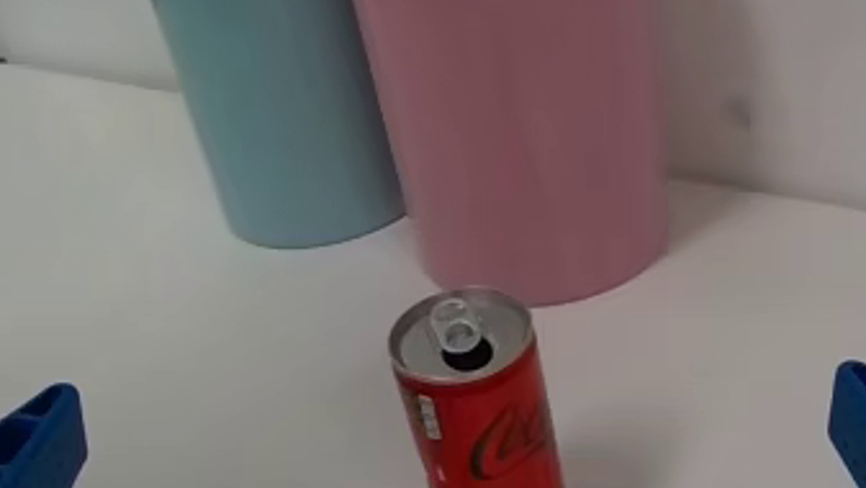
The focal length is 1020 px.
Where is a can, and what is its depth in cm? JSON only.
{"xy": [474, 386], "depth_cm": 33.9}
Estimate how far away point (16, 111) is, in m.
0.975
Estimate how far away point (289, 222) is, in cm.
62.8
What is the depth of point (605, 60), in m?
0.488
